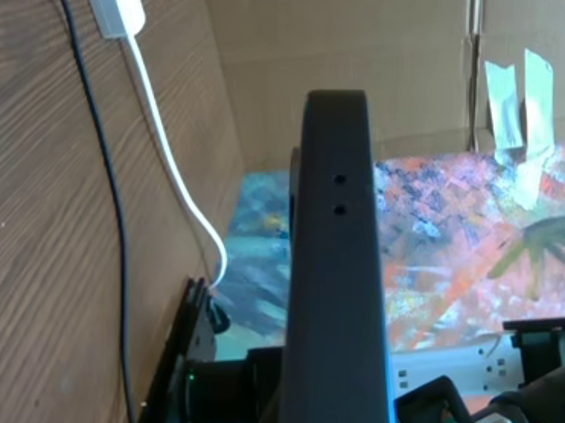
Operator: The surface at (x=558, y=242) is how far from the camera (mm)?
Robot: The surface at (x=558, y=242) sits about 1052 mm away.
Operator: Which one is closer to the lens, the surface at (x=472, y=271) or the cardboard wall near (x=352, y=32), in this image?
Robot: The cardboard wall near (x=352, y=32) is closest.
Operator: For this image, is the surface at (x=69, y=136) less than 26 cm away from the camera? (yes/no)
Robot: no
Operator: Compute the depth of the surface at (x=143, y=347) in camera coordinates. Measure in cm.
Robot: Its depth is about 47.5 cm.
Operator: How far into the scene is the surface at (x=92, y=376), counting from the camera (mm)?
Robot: 387 mm.
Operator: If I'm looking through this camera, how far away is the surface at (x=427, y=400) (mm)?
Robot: It's 192 mm away.
